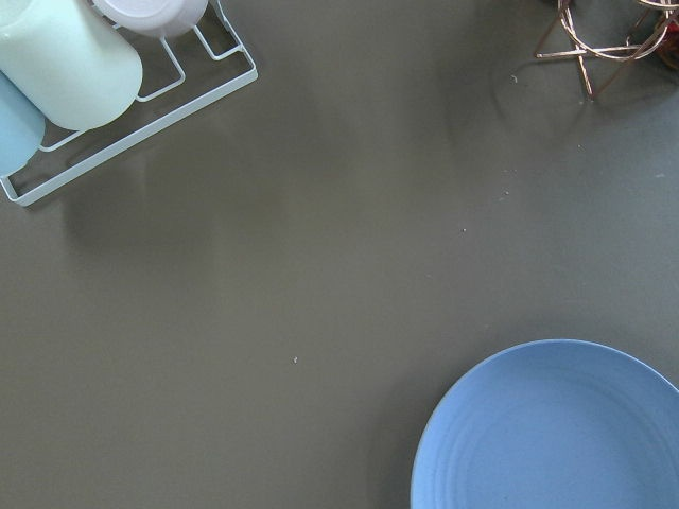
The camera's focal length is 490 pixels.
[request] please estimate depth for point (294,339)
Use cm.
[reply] Its depth is about 38.6 centimeters.
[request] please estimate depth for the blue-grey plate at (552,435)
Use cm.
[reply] Its depth is about 37.2 centimeters.
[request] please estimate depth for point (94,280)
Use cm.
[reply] Its depth is about 39.3 centimeters.
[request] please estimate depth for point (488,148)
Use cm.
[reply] Its depth is about 42.0 centimeters.
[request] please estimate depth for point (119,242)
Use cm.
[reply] Its depth is about 40.0 centimeters.
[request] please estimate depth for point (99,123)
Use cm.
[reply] Its depth is about 32.9 centimeters.
